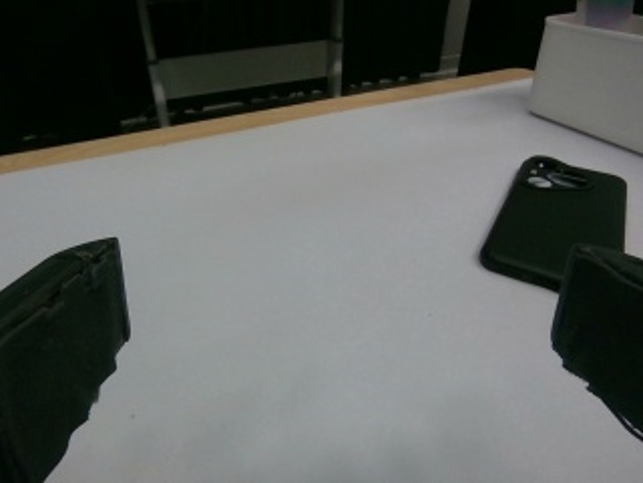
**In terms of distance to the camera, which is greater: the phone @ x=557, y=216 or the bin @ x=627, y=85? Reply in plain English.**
My answer is the bin.

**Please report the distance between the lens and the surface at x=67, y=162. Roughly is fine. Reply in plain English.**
15 in, roughly.

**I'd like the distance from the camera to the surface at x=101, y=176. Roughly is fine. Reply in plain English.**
Looks like 14 in.

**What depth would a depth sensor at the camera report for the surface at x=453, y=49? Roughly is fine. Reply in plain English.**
That's 102 in.

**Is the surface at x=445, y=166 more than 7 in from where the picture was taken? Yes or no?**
Yes

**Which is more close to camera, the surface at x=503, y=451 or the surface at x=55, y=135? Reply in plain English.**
That's the surface at x=503, y=451.

